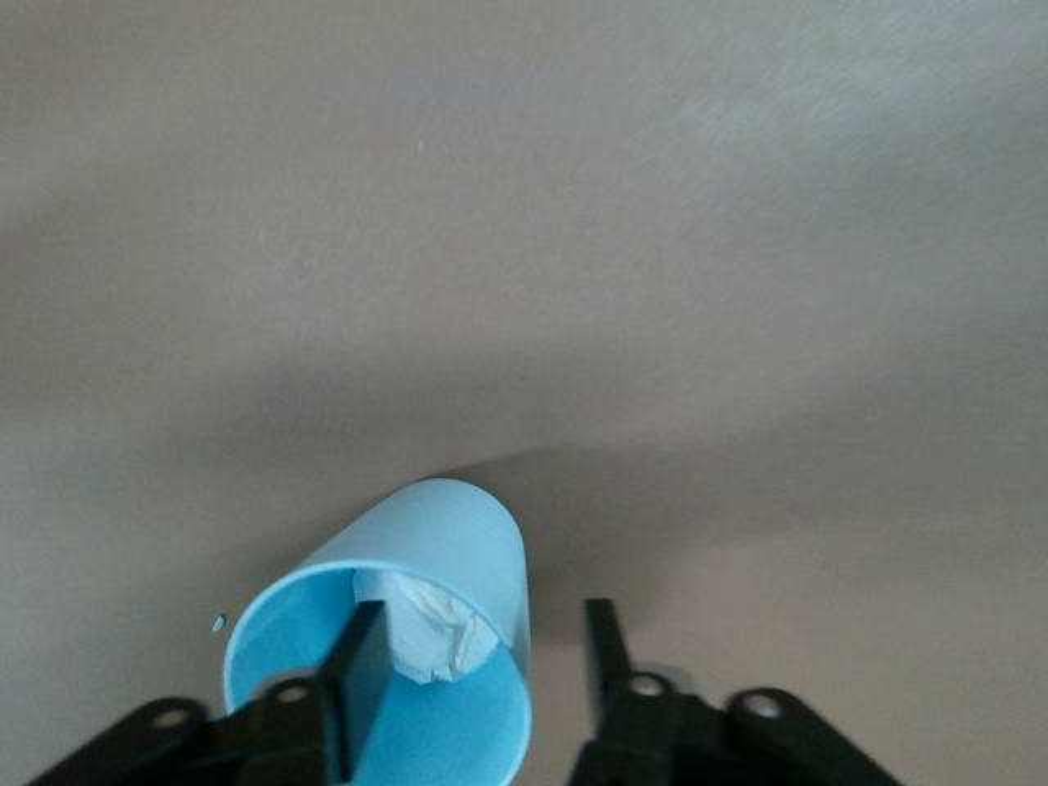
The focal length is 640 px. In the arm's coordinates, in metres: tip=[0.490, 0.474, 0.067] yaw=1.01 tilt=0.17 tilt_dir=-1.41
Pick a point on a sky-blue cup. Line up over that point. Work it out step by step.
Sky-blue cup: pixel (446, 533)
Going straight down, the gripper lands at: (510, 547)
Error right in the picture ~ -0.012 m
Error up in the picture ~ 0.021 m
Picture right, in the arm's axes = (cos(yaw), sin(yaw)) = (cos(1.01), sin(1.01)) = (0.532, 0.847)
Picture up, in the arm's axes = (-sin(yaw), cos(yaw)) = (-0.847, 0.532)
Move = error right * picture right + error up * picture up = -0.012 * (0.532, 0.847) + 0.021 * (-0.847, 0.532) = (-0.024, 0.001) m
Goal = tip + move = (0.490, 0.474) + (-0.024, 0.001) = (0.466, 0.475) m
Distance to move = sqrt((-0.024)**2 + 0.001**2) = 0.024 m
Already lined up (within 0.02 m)? 0.024 >= 0.02, so no
